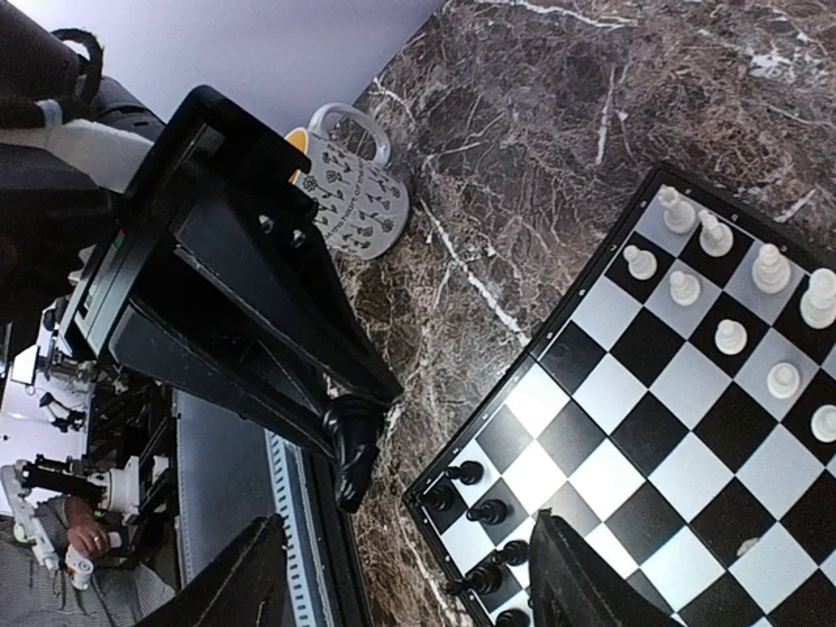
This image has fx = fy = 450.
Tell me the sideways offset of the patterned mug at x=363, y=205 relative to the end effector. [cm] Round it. Left: 4 cm
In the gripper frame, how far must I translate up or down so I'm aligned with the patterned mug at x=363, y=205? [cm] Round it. Up: 1 cm
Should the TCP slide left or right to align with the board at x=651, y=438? Right
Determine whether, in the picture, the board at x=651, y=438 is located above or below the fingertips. Above
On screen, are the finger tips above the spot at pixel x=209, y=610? Yes
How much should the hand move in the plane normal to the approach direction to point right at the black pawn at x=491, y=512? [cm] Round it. Right: 5 cm, down: 12 cm
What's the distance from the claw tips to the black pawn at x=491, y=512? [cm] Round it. 17 cm
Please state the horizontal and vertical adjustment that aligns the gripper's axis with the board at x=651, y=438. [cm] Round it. Right: 12 cm, down: 5 cm
